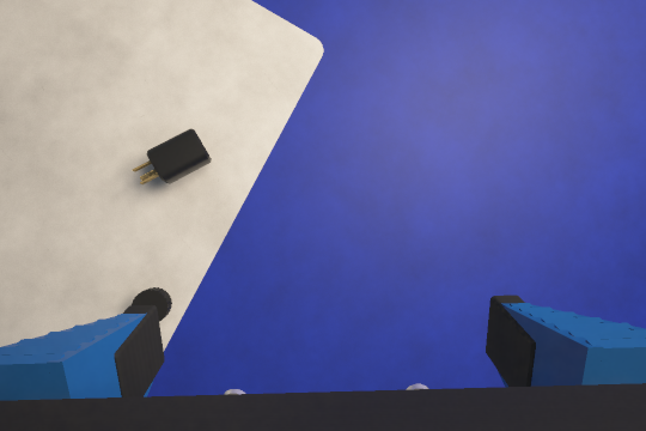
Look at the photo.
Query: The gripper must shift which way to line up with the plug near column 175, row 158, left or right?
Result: Left.
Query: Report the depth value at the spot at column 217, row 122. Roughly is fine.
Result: Around 38 centimeters.
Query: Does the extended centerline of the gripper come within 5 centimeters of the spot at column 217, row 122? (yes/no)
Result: No.
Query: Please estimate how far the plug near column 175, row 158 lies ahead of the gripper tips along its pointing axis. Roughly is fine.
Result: Around 24 centimeters.
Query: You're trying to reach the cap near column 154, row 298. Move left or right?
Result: Left.
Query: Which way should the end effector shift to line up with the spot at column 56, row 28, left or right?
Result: Left.
